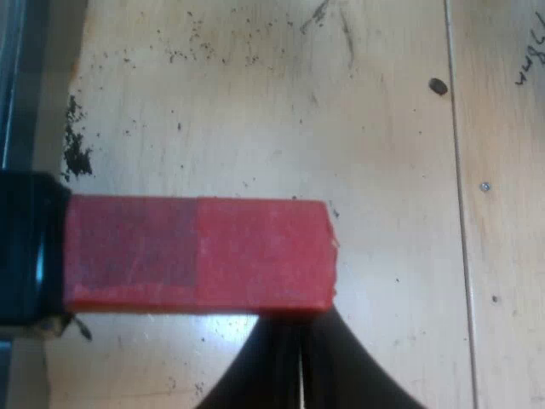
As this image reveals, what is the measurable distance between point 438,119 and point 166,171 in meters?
0.177

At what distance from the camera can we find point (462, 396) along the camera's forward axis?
0.975 ft

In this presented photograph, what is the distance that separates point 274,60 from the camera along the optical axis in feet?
1.062

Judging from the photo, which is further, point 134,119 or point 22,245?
point 134,119

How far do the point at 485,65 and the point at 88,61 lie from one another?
0.843 ft

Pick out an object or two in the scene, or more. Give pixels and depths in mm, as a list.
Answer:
- pale wooden table (255, 111): 313 mm
- handle (30, 247): 82 mm

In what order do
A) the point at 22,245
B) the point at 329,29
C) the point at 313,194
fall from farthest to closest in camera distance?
the point at 329,29 > the point at 313,194 > the point at 22,245

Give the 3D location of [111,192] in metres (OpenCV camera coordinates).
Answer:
(-0.092, -0.013, 0.284)

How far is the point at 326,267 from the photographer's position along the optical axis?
9.2 centimetres

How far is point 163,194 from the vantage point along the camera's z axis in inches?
11.38

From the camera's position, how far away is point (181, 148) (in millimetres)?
298

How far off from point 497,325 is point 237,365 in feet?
0.873

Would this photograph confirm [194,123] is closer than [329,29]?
Yes

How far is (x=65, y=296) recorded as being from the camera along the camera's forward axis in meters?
0.082

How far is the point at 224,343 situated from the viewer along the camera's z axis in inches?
10.91

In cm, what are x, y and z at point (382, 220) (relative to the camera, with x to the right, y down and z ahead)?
(6.3, 0.2, 31.3)

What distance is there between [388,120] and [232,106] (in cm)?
10.0

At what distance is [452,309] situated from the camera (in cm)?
30.8
